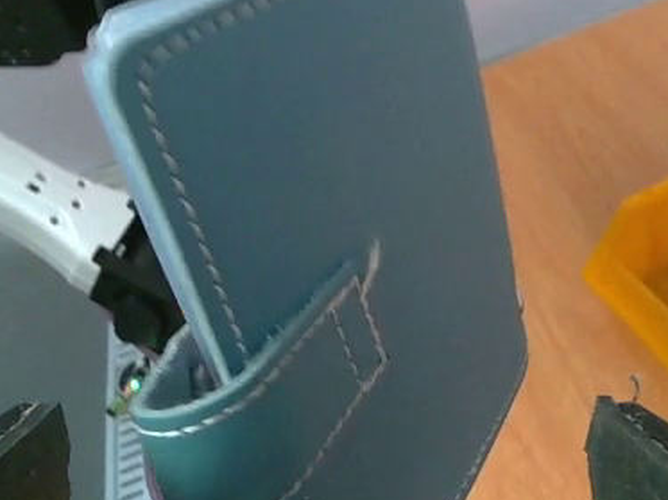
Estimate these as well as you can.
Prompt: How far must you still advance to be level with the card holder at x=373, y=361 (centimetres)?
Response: 3.1 cm

